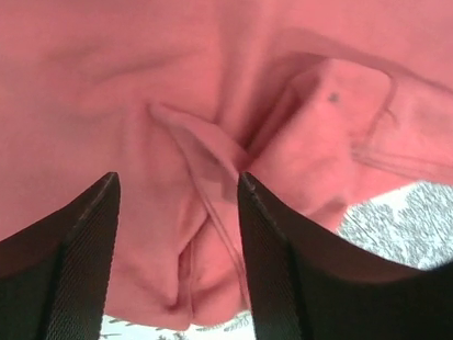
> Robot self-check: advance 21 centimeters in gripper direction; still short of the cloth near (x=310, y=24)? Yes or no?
no
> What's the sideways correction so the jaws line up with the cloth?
From here, 6.4 centimeters to the right.
